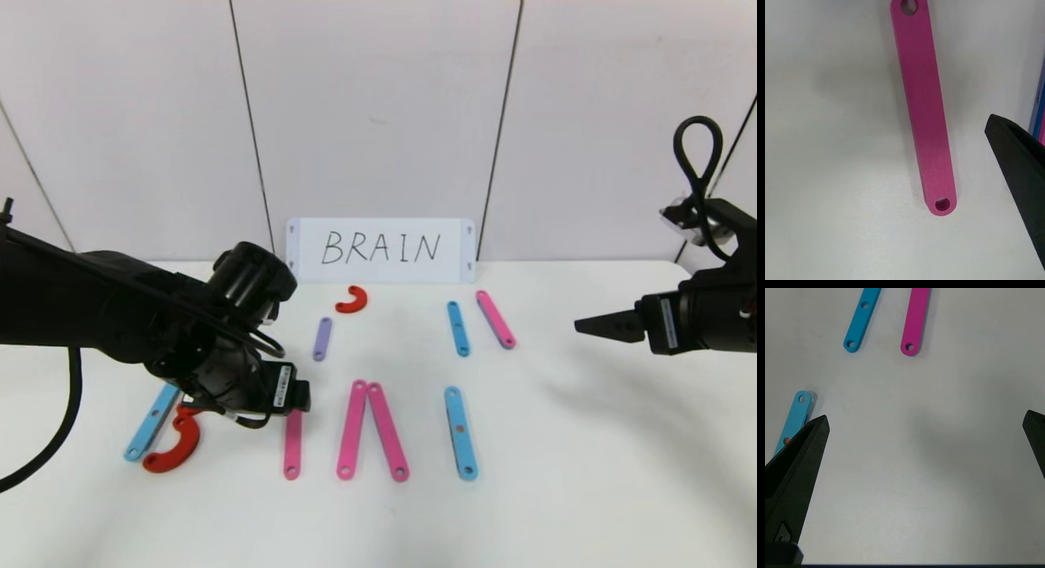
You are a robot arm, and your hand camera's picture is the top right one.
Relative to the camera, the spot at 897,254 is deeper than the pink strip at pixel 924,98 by 37 millimeters.
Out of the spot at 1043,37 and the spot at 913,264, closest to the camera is the spot at 1043,37.
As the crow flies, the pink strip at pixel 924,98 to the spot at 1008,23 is 58 millimeters.
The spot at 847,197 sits 173 millimeters from the camera.
